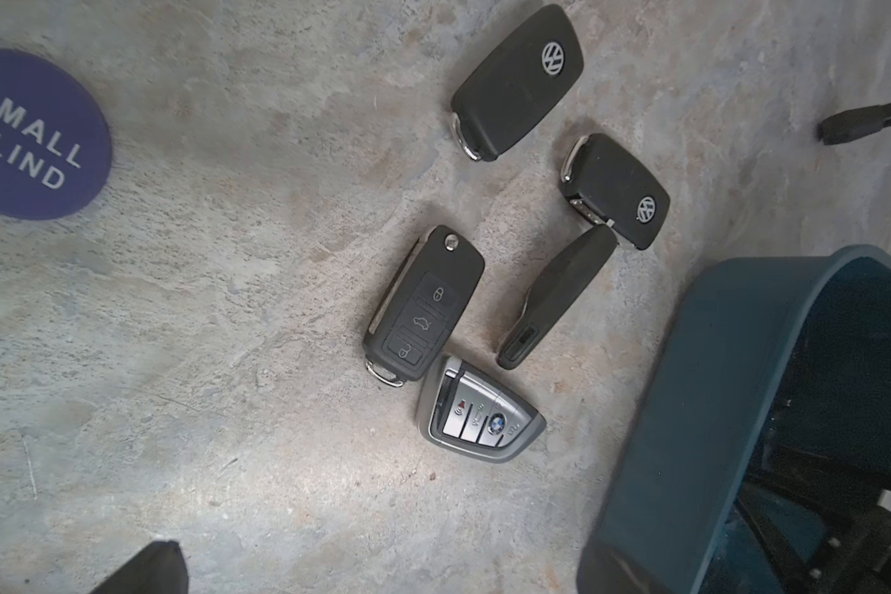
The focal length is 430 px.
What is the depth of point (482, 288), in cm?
20.9
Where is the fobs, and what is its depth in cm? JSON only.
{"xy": [423, 304], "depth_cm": 18.0}
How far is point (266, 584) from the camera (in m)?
0.196
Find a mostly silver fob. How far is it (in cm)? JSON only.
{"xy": [481, 421], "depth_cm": 20.7}
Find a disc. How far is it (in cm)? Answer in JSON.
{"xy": [18, 132], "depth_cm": 13.2}
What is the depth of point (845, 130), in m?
0.266
